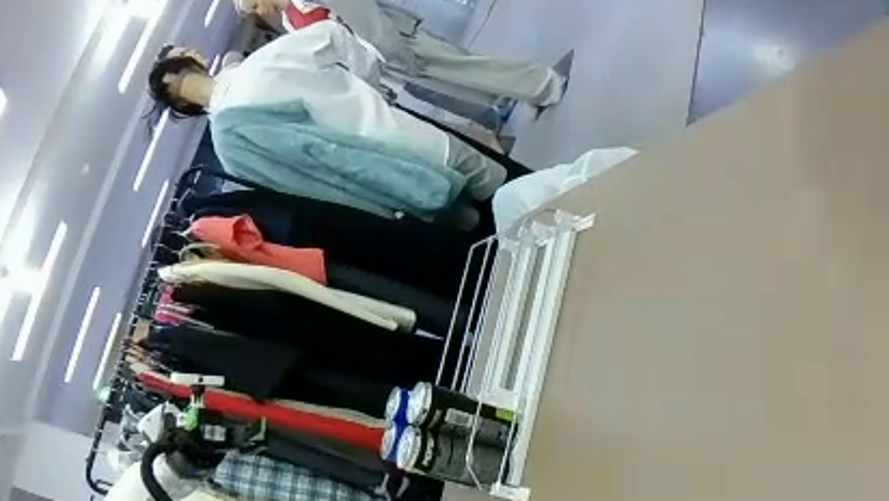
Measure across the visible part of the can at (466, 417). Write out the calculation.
True size ≈ 13.8 cm
Opposite edges: (405, 398), (510, 432)
Size in the image = √((510 − 405)² + (432 − 398)²) = 110 px
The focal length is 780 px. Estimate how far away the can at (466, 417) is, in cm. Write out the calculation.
Depth = focal length × true size / size in the image = 780 × 13.8 / 110 = 97.9 cm
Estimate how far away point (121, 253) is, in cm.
540.9
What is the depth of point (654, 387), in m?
0.75
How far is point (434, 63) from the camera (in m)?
3.44
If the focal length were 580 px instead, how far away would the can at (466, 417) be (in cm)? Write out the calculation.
Depth = focal length × true size / size in the image = 580 × 13.8 / 110 = 72.8 cm
